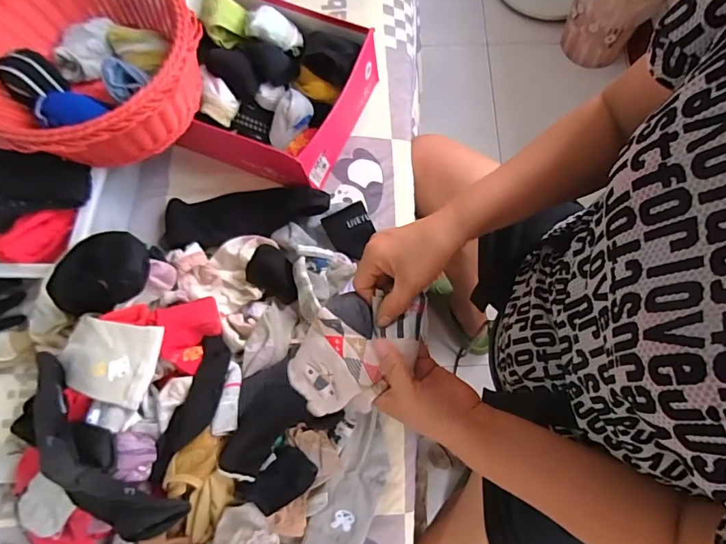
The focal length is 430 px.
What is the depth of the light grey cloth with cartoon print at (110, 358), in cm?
48.9
